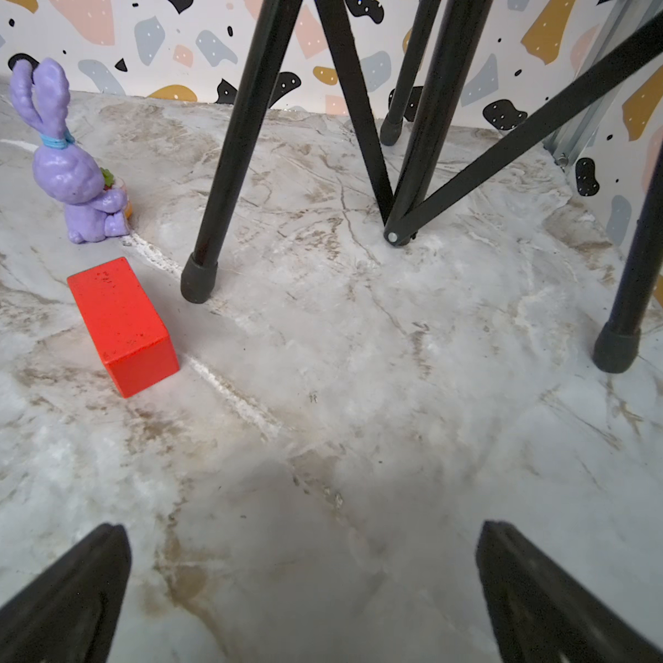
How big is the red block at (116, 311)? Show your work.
Real span ~ 6.1 cm
Edges: (95, 267), (153, 384)
Span in the image = sqrt((153 - 95)**2 + (384 - 267)**2) = 131 px
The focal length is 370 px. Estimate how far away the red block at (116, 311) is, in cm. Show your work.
Depth = focal length * real span / span in the image = 370 * 6.1 / 131 = 17.2 cm
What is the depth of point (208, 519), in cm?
14.7
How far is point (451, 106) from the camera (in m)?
0.185
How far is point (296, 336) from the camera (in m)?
0.202
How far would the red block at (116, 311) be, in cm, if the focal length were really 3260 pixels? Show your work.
Depth = focal length * real span / span in the image = 3260 * 6.1 / 131 = 151.8 cm
